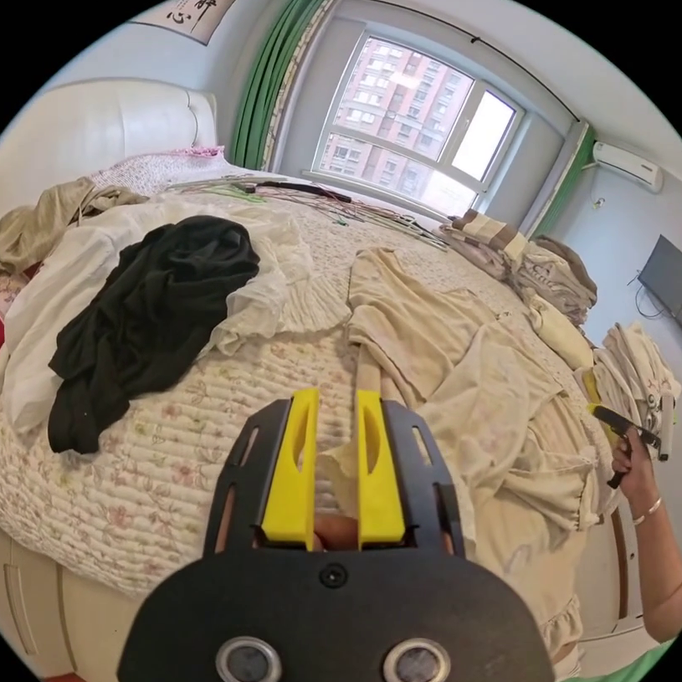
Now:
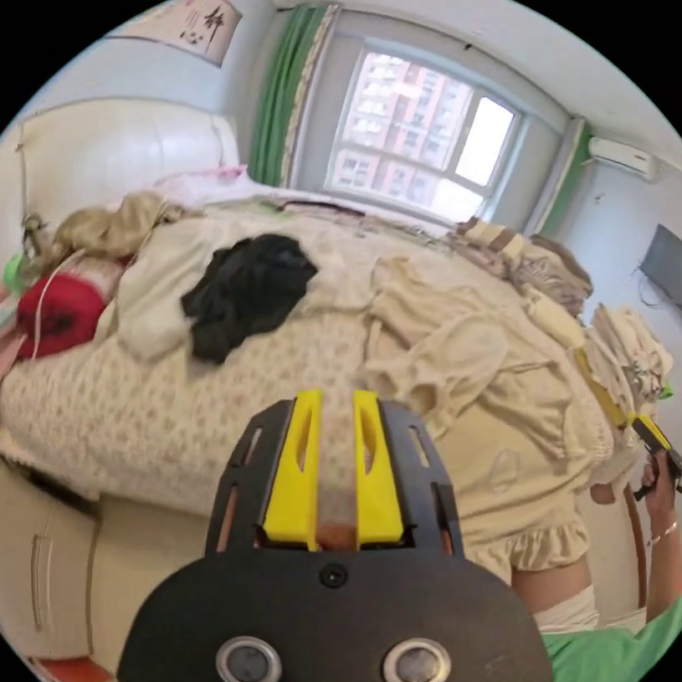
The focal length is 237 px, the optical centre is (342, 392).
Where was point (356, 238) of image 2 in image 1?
[335, 226]
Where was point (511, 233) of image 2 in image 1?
[512, 231]
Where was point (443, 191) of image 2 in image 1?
[435, 183]
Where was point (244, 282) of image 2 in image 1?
[137, 300]
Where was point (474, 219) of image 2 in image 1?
[473, 213]
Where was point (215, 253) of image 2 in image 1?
[122, 253]
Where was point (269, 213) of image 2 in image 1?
[235, 196]
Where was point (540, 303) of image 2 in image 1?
[546, 314]
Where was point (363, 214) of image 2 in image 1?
[348, 200]
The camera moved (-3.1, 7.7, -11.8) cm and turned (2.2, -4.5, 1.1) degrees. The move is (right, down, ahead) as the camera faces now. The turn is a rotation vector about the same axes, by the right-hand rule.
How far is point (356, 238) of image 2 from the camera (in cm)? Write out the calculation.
Same point in image 1: (335, 226)
Lens distortion: too large to triangulate
Depth ~ 71.5 cm
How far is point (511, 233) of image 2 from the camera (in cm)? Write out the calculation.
Same point in image 1: (512, 231)
Lens distortion: too large to triangulate
Depth ~ 82.6 cm
